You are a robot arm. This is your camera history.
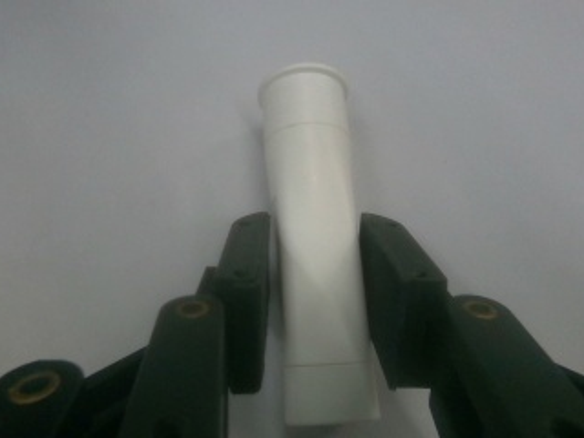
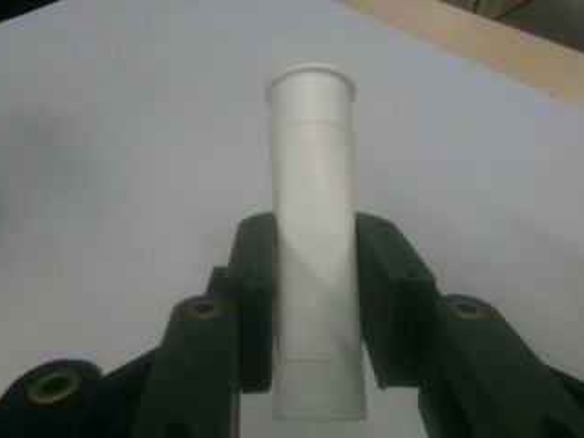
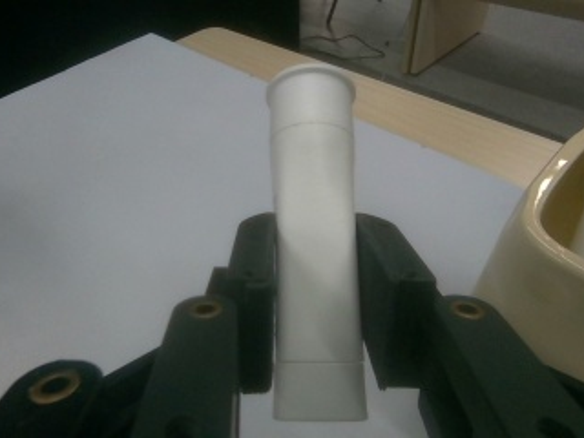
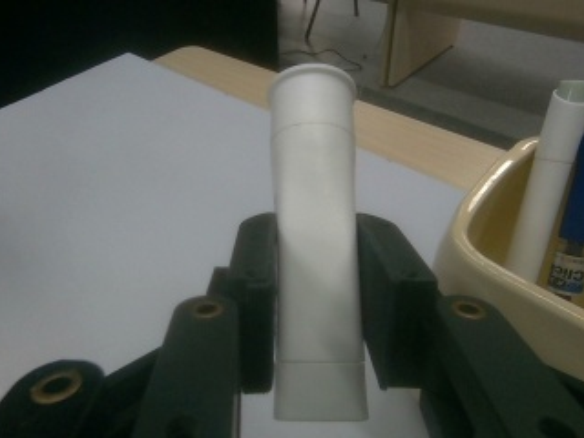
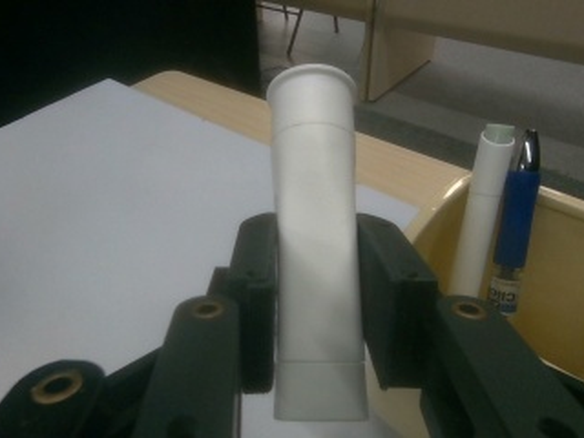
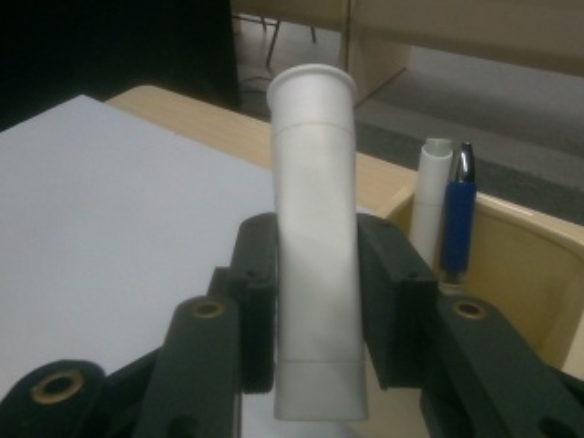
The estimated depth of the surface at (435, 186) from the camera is 17 cm.
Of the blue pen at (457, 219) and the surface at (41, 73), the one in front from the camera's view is the blue pen at (457, 219).
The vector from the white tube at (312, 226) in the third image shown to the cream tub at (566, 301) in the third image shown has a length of 7 cm.
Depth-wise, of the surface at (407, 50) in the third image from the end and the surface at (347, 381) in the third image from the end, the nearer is the surface at (347, 381) in the third image from the end.
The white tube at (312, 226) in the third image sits 9 cm from the camera.
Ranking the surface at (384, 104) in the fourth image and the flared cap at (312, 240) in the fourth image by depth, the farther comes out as the surface at (384, 104) in the fourth image.
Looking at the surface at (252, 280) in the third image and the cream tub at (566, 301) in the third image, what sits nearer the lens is the surface at (252, 280) in the third image.
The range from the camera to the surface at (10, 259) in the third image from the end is 28 cm.
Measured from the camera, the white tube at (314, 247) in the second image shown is 9 cm away.
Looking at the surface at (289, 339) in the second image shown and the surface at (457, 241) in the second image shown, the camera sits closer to the surface at (289, 339) in the second image shown.
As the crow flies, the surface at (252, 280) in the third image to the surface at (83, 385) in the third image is 3 cm.
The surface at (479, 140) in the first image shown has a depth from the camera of 13 cm.
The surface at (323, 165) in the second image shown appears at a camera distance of 10 cm.
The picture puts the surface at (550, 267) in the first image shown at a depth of 12 cm.
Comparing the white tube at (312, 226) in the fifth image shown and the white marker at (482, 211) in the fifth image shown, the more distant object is the white marker.
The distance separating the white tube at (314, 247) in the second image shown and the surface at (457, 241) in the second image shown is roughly 12 cm.
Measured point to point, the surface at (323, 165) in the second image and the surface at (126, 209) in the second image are 15 cm apart.
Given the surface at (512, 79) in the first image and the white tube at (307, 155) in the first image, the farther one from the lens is the surface at (512, 79) in the first image.
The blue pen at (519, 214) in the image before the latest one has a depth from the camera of 16 cm.
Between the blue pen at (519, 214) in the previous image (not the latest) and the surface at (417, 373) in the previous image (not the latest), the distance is 11 cm.
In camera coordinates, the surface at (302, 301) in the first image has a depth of 8 cm.
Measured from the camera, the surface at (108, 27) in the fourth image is 109 cm away.
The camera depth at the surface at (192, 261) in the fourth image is 27 cm.
